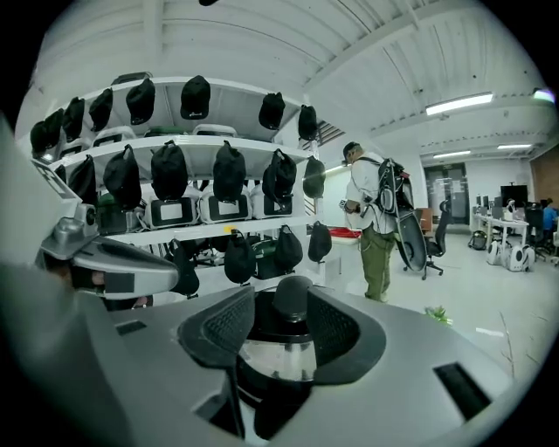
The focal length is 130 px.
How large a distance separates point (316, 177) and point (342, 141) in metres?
3.682

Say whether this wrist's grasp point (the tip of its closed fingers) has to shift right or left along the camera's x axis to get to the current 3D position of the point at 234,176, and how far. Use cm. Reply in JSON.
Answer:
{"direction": "left", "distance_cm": 16.7}

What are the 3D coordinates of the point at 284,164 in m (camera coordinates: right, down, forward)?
(0.035, -0.294, 0.644)

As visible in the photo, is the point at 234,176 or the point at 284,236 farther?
the point at 284,236

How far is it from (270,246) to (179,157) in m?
0.713

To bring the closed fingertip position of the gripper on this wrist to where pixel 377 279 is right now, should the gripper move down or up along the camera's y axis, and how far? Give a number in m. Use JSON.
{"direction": "down", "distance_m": 0.494}

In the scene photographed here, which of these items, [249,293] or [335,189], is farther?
[335,189]

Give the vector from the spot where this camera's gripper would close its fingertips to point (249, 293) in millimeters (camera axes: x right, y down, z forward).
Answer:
(-16, 7, -7)

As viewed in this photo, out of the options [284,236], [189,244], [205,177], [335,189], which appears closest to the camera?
[284,236]

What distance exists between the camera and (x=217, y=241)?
1.648 m

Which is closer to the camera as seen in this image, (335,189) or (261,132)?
(261,132)

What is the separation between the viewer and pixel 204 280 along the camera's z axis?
2.634 feet

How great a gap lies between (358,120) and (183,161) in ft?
10.595

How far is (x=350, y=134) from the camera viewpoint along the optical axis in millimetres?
2607

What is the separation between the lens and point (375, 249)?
3.310 ft

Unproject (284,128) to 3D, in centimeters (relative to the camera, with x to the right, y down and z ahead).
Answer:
(6.4, -87.5, 108.6)

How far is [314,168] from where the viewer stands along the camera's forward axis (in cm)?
73.2

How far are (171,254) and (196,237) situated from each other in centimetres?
12.2

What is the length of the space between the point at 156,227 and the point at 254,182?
37.48 inches

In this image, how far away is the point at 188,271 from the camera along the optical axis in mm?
437

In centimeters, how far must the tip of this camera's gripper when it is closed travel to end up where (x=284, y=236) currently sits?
56.0

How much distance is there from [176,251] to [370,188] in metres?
1.294

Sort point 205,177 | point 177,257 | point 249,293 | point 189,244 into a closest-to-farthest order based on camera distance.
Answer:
point 249,293
point 177,257
point 205,177
point 189,244

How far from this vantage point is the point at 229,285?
770 mm

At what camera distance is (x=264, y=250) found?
2.845ft

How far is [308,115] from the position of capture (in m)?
0.706

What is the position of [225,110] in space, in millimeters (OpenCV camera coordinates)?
(-378, -816, 756)
